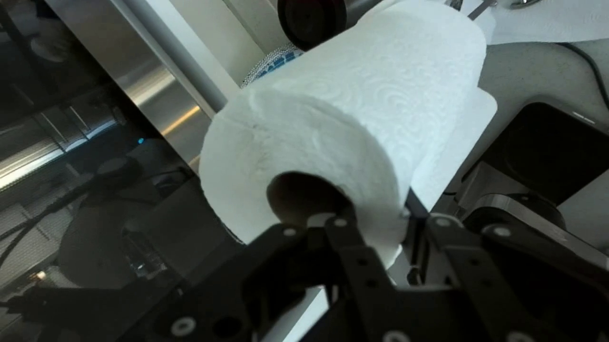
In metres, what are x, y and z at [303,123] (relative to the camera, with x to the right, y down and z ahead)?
(-0.001, -0.019, 0.136)

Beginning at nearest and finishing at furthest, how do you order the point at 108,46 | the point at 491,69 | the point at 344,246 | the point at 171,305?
the point at 171,305, the point at 344,246, the point at 108,46, the point at 491,69

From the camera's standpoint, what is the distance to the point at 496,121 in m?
0.695

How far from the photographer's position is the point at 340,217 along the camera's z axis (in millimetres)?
133

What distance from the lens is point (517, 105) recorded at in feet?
2.162

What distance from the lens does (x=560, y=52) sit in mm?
579

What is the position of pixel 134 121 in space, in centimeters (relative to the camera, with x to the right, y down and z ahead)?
(-13.5, -3.9, 27.3)

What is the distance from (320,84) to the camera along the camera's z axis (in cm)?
13.7

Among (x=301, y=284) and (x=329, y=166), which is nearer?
(x=301, y=284)

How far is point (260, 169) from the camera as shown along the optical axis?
15.4cm

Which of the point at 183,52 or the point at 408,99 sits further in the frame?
the point at 183,52

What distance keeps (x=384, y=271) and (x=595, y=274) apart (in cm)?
6.2

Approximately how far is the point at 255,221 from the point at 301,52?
0.593 metres

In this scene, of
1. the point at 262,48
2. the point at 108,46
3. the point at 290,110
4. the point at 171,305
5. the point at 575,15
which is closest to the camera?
the point at 171,305

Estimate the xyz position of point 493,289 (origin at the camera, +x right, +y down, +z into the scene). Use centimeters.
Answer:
(4.6, 2.9, 8.7)

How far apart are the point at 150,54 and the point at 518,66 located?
61.7 centimetres

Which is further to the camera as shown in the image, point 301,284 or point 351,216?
point 351,216

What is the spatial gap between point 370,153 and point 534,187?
0.712 m

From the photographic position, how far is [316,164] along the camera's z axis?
5.66 inches

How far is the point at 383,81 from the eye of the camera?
0.495 feet

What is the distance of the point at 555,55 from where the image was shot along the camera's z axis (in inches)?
22.99

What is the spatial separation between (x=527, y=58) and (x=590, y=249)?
35.1 cm

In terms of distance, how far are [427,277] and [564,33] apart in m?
0.612
